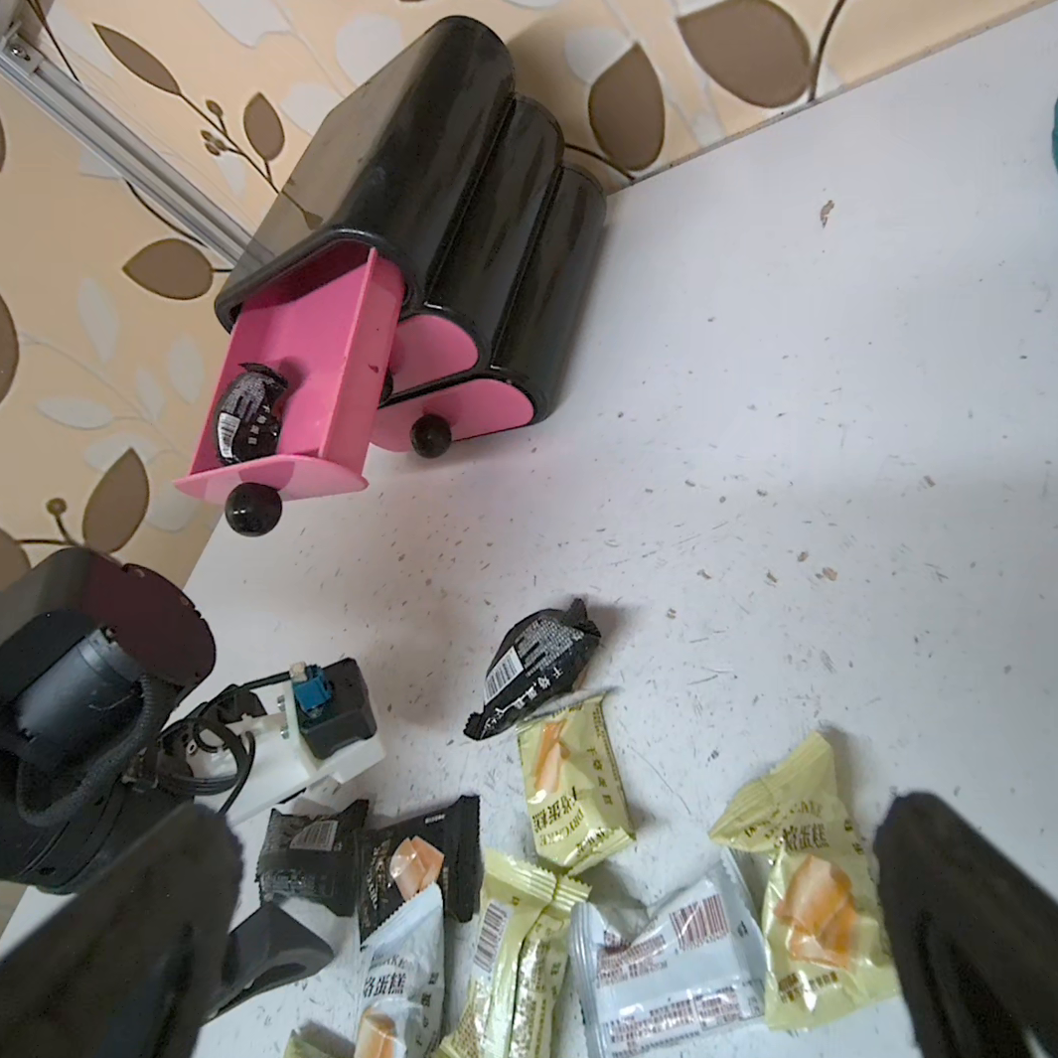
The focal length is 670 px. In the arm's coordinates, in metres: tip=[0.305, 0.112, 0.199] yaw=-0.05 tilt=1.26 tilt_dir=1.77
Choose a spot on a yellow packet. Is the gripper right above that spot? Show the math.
Yellow packet: pixel (829, 951)
Going straight down, the gripper lands at: (891, 975)
Offset right in the image ≈ -0.014 m
Offset up in the image ≈ 0.005 m
Image right, in the arm's axes = (cos(yaw), sin(yaw)) = (cos(-0.05), sin(-0.05)) = (0.999, -0.050)
Image up, in the arm's axes = (-sin(yaw), cos(yaw)) = (0.050, 0.999)
Move = offset right × image right + offset up × image up = -0.014 × (0.999, -0.050) + 0.005 × (0.050, 0.999) = (-0.014, 0.006) m
Goal = tip + move = (0.305, 0.112) + (-0.014, 0.006) = (0.291, 0.118) m
Distance to move = √((-0.014)² + 0.006²) = 0.015 m
Lined up (within 0.02 m)? 0.015 < 0.02, so yes
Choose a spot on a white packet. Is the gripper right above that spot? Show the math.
White packet: pixel (398, 1029)
Going straight down, the gripper lands at: (891, 975)
Offset right in the image ≈ -0.197 m
Offset up in the image ≈ -0.010 m
Image right, in the arm's axes = (cos(yaw), sin(yaw)) = (cos(-0.05), sin(-0.05)) = (0.999, -0.050)
Image up, in the arm's axes = (-sin(yaw), cos(yaw)) = (0.050, 0.999)
Move = offset right × image right + offset up × image up = -0.197 × (0.999, -0.050) + (-0.010) × (0.050, 0.999) = (-0.197, 0.000) m
Goal = tip + move = (0.305, 0.112) + (-0.197, 0.000) = (0.108, 0.112) m
Distance to move = √((-0.197)² + 0.000²) = 0.197 m
Lined up (within 0.02 m)? 0.197 ≥ 0.02, so no
